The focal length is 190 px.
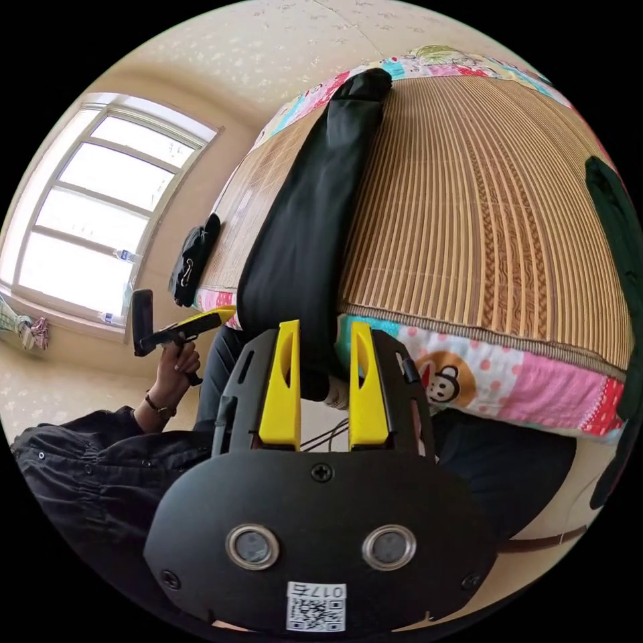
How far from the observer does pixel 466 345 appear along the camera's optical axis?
130 millimetres

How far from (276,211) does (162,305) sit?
52.56 inches

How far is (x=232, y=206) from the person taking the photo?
0.612 m

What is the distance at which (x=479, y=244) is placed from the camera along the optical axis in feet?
0.434

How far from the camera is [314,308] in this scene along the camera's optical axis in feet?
0.713

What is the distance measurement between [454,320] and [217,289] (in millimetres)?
527

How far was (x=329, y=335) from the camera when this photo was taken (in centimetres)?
21.0

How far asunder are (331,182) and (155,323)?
1511 millimetres

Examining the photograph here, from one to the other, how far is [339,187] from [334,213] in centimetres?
5.6

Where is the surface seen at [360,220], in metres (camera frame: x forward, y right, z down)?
(0.219, 0.048, -0.140)

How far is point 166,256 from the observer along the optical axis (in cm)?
102.8

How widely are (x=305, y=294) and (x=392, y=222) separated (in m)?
0.137

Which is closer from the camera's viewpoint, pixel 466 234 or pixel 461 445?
pixel 466 234

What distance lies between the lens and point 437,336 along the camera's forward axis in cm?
14.7

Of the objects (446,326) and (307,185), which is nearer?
(446,326)

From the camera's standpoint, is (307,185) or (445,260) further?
(307,185)

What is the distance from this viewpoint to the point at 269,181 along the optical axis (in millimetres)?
447

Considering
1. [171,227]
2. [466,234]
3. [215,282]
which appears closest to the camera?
[466,234]

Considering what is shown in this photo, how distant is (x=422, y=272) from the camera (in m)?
0.164

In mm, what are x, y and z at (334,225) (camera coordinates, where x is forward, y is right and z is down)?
(223, 15, -134)

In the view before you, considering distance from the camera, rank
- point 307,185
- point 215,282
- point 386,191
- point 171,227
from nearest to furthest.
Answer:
point 386,191 → point 307,185 → point 215,282 → point 171,227

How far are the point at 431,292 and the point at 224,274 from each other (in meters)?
0.493

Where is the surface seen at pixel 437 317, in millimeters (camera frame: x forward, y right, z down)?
(149, 101, -11)
